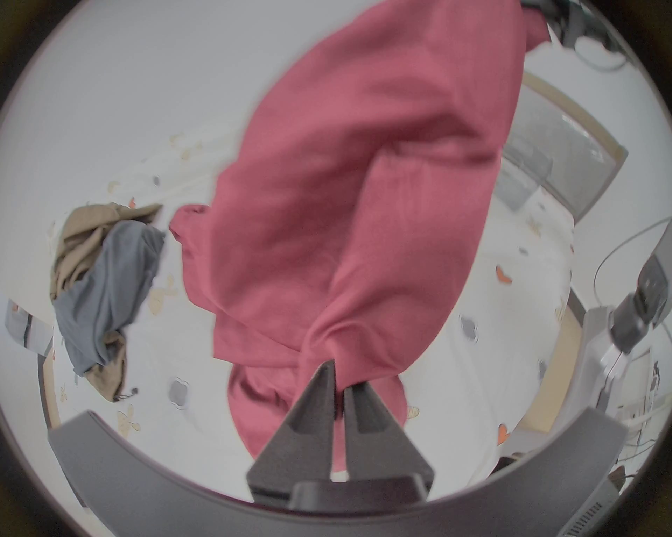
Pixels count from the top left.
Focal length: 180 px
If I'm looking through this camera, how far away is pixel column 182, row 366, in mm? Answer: 200mm
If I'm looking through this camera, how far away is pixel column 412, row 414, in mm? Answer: 177mm
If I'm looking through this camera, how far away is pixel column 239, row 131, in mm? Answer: 419mm
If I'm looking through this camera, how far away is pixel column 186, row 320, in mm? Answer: 236mm
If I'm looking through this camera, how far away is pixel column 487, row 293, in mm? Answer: 252mm
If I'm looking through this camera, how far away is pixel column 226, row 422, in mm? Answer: 169mm
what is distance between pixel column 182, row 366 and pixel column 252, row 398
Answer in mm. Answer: 137mm
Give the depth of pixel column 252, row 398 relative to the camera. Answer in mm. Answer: 170mm
